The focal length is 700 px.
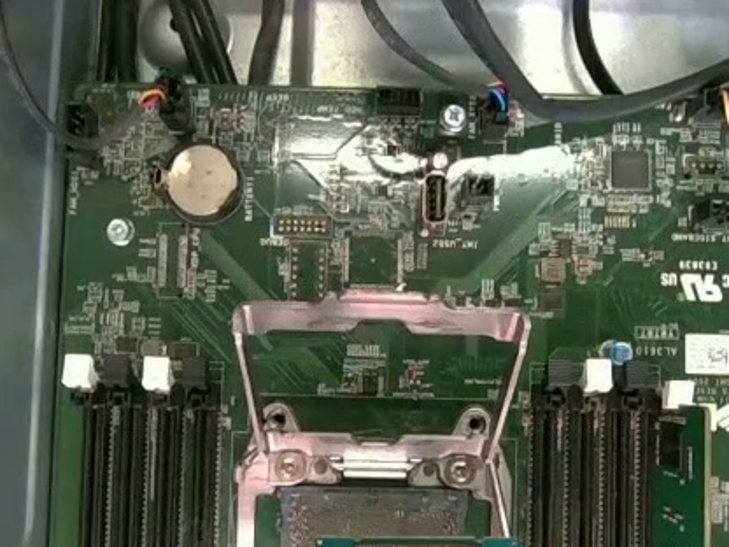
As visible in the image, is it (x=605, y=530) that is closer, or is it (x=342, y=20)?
(x=605, y=530)

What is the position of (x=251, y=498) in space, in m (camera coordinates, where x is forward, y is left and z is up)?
(0.187, 0.031, -0.062)

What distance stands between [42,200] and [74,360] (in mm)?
48

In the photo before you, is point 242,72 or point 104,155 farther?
point 242,72

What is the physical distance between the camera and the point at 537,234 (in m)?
0.201

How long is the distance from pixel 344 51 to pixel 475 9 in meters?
0.074

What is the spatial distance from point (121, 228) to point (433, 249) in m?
0.089

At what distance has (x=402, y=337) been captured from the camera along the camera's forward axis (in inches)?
7.73

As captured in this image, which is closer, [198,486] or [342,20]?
[198,486]

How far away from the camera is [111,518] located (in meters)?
0.187

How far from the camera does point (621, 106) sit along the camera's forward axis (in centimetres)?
19.7

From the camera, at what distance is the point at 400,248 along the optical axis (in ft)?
0.657

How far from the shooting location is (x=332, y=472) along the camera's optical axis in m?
0.185

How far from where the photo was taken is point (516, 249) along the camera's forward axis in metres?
0.200

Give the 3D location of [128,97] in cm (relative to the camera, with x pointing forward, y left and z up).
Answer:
(20.6, 6.8, 5.1)

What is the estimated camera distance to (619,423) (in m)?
0.187

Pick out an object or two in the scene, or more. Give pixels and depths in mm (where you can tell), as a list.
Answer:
- coin cell battery [204,184]: 197 mm
- load plate [379,328]

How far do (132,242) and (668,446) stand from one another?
0.157 metres
